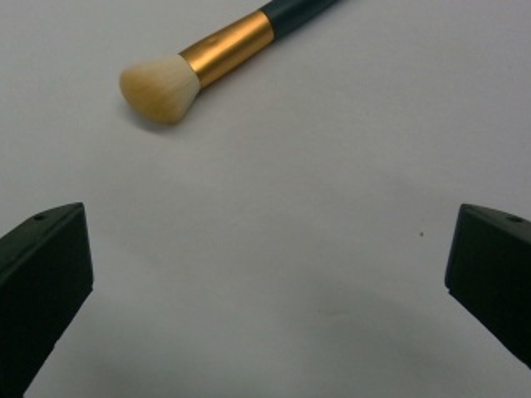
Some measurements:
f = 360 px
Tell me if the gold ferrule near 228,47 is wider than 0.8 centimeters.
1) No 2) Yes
2)
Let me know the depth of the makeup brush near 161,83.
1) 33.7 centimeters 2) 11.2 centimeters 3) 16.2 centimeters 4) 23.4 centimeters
3)
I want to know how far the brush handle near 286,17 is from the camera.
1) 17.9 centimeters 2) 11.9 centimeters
1)
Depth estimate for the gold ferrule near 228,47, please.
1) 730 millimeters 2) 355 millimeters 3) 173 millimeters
3)
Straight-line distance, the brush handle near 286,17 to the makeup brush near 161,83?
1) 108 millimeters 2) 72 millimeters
2)
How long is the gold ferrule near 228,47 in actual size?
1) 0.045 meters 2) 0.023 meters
1)
